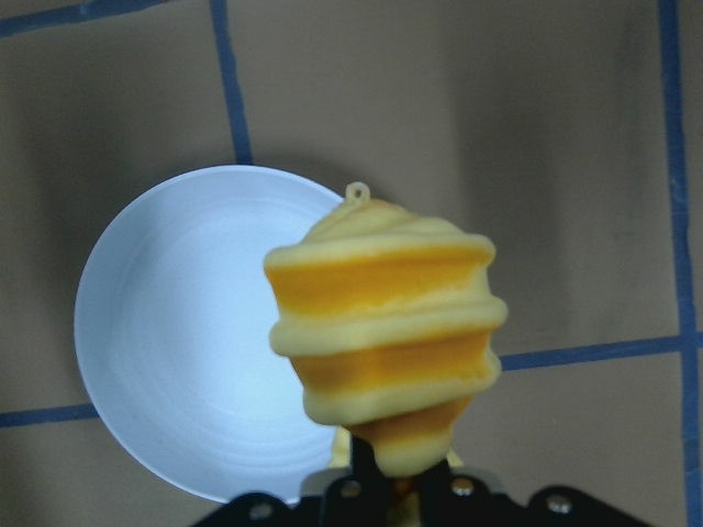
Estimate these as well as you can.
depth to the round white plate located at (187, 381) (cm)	32.2
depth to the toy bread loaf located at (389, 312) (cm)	11.7
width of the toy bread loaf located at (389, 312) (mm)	60
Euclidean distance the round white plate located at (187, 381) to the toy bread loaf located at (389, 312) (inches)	9.6
